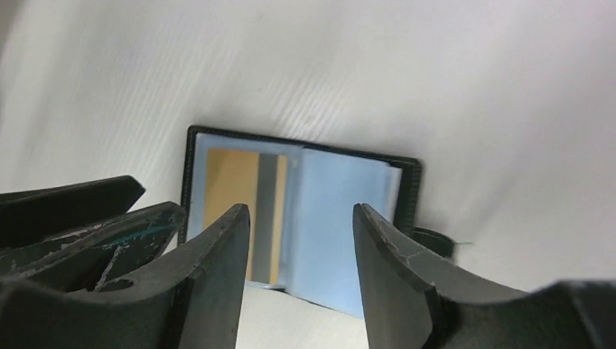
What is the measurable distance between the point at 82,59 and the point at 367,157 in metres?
0.225

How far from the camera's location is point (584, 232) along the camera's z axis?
0.217 m

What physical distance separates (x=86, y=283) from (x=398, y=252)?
0.134m

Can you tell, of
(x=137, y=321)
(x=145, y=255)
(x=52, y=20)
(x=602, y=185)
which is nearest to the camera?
(x=137, y=321)

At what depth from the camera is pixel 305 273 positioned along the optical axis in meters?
0.250

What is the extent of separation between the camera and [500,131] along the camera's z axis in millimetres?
221

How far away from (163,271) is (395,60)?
0.191 m

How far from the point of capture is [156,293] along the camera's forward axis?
6.7 cm

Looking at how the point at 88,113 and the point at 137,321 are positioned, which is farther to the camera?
the point at 88,113

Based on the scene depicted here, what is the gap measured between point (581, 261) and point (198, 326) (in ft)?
0.735

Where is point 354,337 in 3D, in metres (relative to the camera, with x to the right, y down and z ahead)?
(0.031, 0.107, 0.259)

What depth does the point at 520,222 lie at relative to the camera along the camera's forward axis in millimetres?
224

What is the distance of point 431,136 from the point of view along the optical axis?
23.1 centimetres

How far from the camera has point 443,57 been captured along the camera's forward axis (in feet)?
0.734

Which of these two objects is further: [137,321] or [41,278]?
[41,278]

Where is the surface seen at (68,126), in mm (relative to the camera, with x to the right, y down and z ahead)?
(-185, -37, 297)

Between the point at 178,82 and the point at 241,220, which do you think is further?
the point at 178,82

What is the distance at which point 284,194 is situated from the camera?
246mm

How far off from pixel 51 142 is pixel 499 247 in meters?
0.329

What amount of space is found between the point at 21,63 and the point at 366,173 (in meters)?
0.284

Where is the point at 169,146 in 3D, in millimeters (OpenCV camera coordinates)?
(-99, -20, 277)

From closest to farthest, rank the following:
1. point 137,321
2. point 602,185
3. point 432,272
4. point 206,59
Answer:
point 137,321 < point 432,272 < point 602,185 < point 206,59

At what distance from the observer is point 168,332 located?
0.064m
